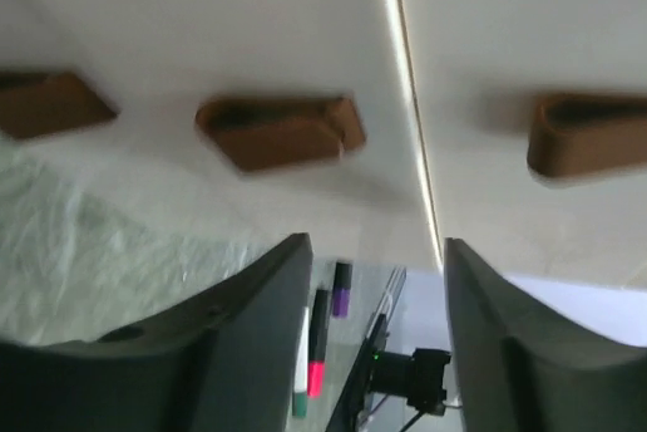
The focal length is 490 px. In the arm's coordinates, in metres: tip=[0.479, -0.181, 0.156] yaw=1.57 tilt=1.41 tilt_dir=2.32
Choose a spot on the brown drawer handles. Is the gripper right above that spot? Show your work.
Brown drawer handles: pixel (282, 129)
Spot straight below the gripper: (13, 220)
Gap right in the picture ≈ -0.032 m (measured parallel to the ground, though from here the point appears right of the landing spot)
Gap up in the picture ≈ 0.036 m
Picture right, in the arm's axes = (cos(yaw), sin(yaw)) = (cos(1.57), sin(1.57)) = (0.001, 1.000)
Picture up, in the arm's axes = (-sin(yaw), cos(yaw)) = (-1.000, 0.001)
Move = gap right · picture right + gap up · picture up = -0.032 · (0.001, 1.000) + 0.036 · (-1.000, 0.001) = (-0.036, -0.032) m
New position = tip + move = (0.479, -0.181) + (-0.036, -0.032) = (0.443, -0.213) m
Length of the move = √((-0.036)² + (-0.032)²) = 0.048 m
Lined up (within 0.02 m)? 0.048 ≥ 0.02, so no
